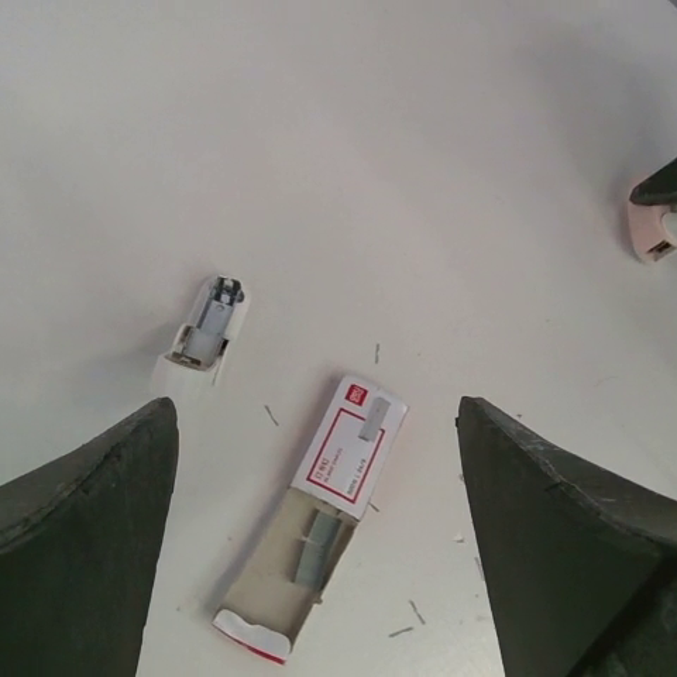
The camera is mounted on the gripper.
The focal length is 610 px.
The camera's distance to the box at (x=278, y=588) comes out to 28.3 cm.
The lateral shift required before the jaws line up with the box at (x=278, y=588) is 2.0 cm left.
